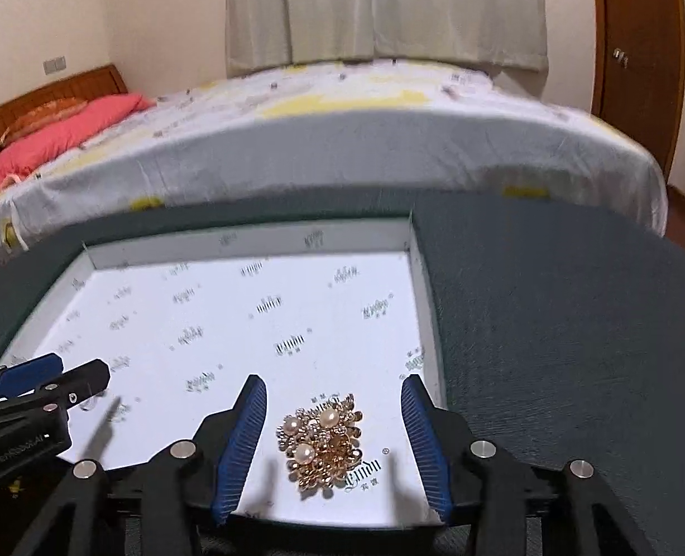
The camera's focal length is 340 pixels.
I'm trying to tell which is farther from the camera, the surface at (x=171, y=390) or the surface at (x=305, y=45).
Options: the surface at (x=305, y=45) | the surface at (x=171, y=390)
the surface at (x=305, y=45)
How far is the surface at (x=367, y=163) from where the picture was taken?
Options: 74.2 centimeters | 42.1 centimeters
42.1 centimeters
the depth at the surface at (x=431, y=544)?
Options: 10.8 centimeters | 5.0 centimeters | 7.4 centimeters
10.8 centimeters
